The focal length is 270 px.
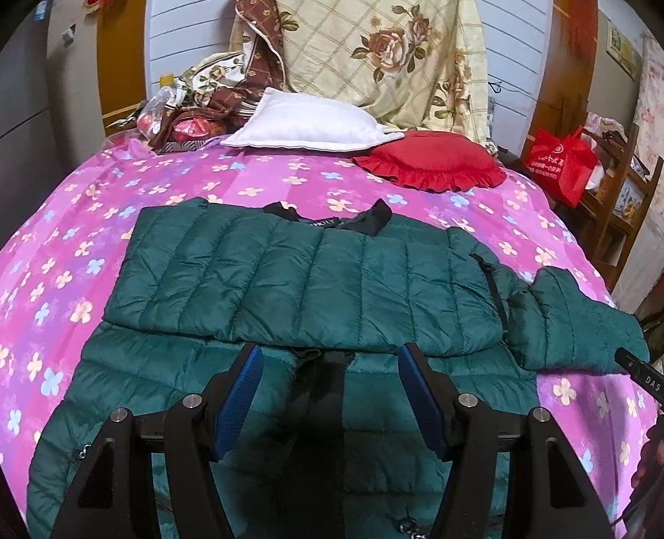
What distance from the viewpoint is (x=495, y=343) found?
215mm

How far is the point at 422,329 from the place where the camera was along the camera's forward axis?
8.56 inches

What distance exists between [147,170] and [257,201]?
38.4cm

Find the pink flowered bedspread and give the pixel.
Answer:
[70, 265]

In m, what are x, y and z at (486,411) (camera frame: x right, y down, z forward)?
(0.048, 0.044, 0.065)

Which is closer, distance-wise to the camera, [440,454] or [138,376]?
[440,454]

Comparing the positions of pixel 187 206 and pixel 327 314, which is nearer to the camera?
pixel 327 314

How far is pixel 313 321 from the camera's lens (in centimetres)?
20.4

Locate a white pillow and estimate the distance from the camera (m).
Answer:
(305,121), 0.592 m

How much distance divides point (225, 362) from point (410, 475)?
0.16 meters

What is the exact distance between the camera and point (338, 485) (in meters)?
0.13

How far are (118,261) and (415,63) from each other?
1.02 m

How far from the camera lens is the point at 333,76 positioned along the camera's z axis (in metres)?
0.77

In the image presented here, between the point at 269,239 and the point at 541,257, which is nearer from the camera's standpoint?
the point at 269,239

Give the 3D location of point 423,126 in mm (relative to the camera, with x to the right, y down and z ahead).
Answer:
(313, -495, 796)

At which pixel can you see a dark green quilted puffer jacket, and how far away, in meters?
(314,282), 0.234 meters

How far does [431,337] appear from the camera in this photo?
0.693 ft

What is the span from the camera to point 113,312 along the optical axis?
195 millimetres

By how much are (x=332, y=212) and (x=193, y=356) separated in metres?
0.30

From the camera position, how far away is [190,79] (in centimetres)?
67.0

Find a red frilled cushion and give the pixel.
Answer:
[432, 160]

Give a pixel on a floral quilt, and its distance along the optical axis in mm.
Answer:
[384, 51], 650 mm
